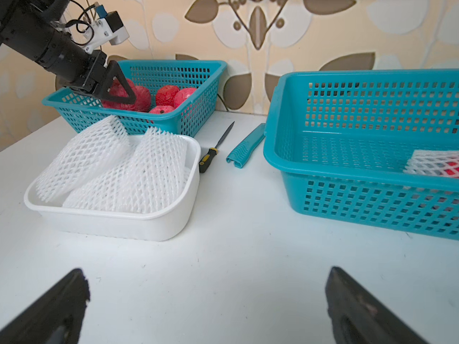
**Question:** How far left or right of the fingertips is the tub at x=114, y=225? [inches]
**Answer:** 4.6 inches left

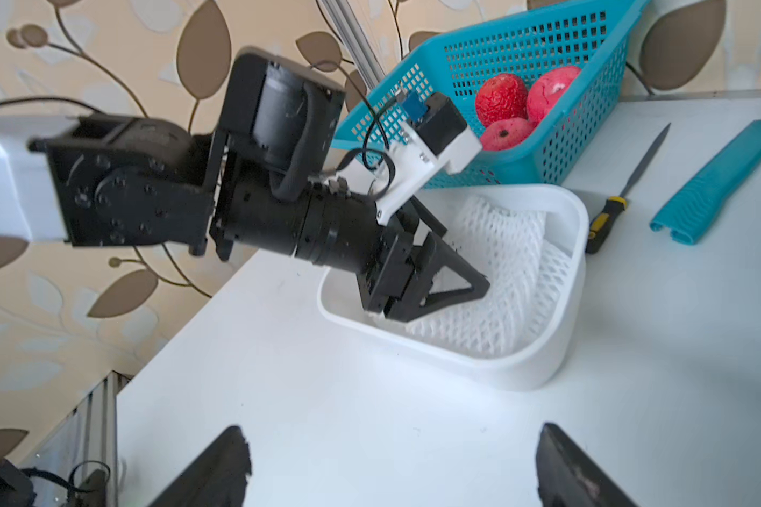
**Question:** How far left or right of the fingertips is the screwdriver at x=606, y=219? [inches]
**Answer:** 7.6 inches right

